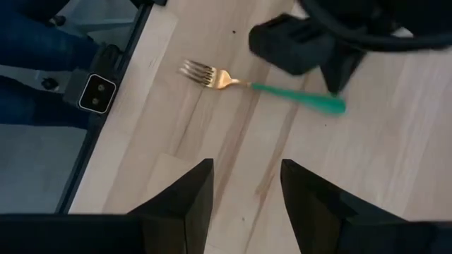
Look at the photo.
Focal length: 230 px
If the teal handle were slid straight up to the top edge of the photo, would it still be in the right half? yes
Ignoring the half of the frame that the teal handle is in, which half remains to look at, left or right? left
